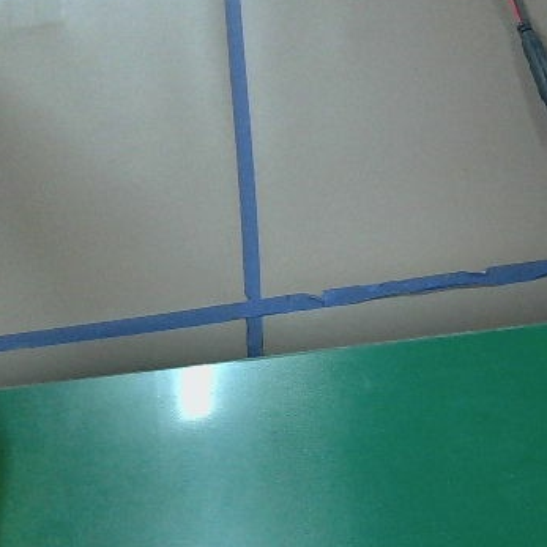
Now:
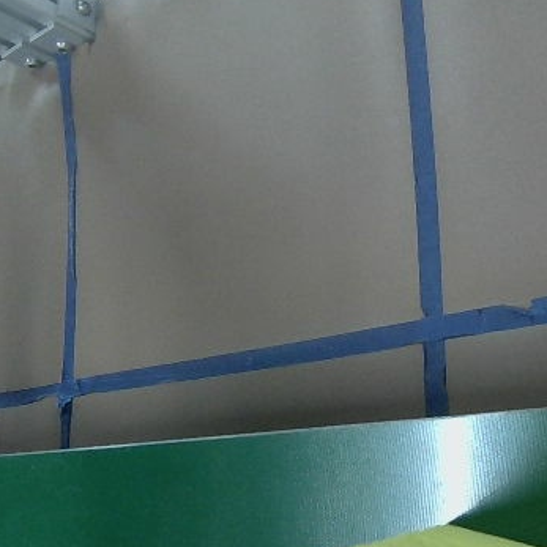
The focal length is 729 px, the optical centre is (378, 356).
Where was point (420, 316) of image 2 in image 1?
[243, 299]
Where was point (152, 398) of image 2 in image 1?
[1, 362]
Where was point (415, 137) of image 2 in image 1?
[240, 171]
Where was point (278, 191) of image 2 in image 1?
[126, 199]
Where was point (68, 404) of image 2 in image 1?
out of view
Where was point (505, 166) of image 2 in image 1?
[305, 199]
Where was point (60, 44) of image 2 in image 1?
out of view
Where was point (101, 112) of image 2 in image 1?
out of view
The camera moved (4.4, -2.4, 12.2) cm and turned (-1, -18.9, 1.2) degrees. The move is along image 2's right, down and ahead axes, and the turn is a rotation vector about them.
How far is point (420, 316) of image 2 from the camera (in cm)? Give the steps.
Same point in image 1: (243, 299)
Lens distortion: small
With the camera's turn undone = (243, 299) rotated by (1, 18.9, -1.2) degrees = (484, 287)
Disparity in x = 484 − 420 = 64 px
Pixels from centre = 484 − 378 = 106 px
Depth = (focal length × move right − pixels from centre × move ahead) / disparity = (729 × 4.4 − 106 × 12.2) / 64 = (3207.6 − 1293.2) / 64 = 1914.4 / 64 = 29.9 cm
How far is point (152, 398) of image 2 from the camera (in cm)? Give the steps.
Same point in image 1: (1, 362)
Lens distortion: small
With the camera's turn undone = (1, 362) rotated by (1, 18.9, -1.2) degrees = (270, 354)
Disparity in x = 270 − 152 = 118 px
Pixels from centre = 270 − 378 = -108 px
Depth = (focal length × move right − pixels from centre × move ahead) / disparity = (729 × 4.4 − (-108) × 12.2) / 118 = (3207.6 − (-1317.6)) / 118 = 4525.2 / 118 = 38.3 cm
